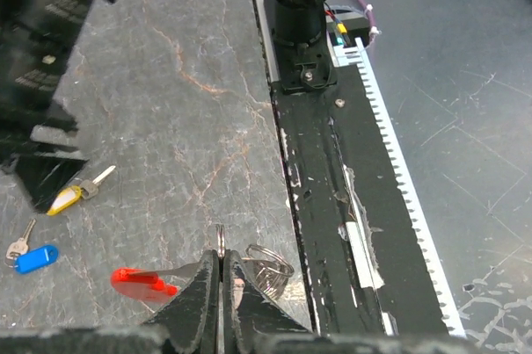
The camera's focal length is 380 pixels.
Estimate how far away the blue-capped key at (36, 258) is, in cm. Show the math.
True span ≈ 4.8 cm
Edges: (14, 267), (57, 251)
Span in pixels = √((57 − 14)² + (267 − 251)²) = 46 px
Depth = focal length × true span / span in pixels = 380 × 4.8 / 46 = 39.7 cm
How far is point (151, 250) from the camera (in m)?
0.41
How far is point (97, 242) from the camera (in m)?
0.42
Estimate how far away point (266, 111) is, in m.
0.47
